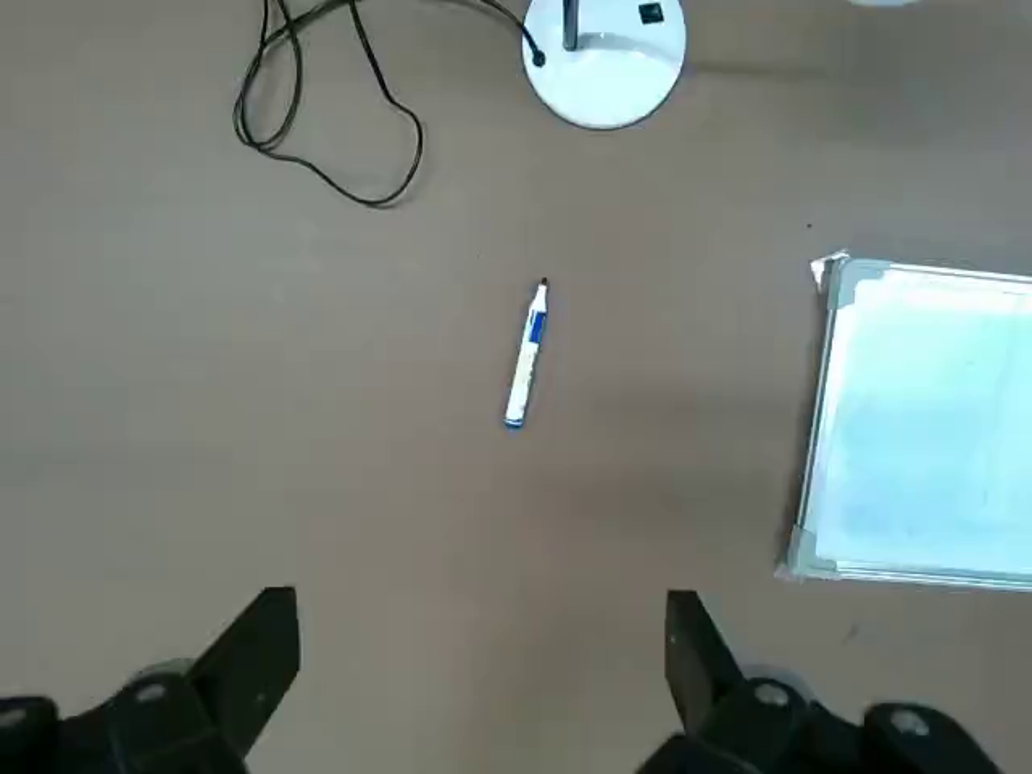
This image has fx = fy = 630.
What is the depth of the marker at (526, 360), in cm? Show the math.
Physical size ≈ 13.6 cm
Opposite edges: (512, 428), (544, 278)
Size in pixels = √((544 − 512)² + (428 − 278)²) = 153 px
Depth = focal length × physical size / size in pixels = 630 × 13.6 / 153 = 56.0 cm
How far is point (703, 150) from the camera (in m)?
0.546
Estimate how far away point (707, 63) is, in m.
0.538
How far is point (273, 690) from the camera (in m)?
0.127
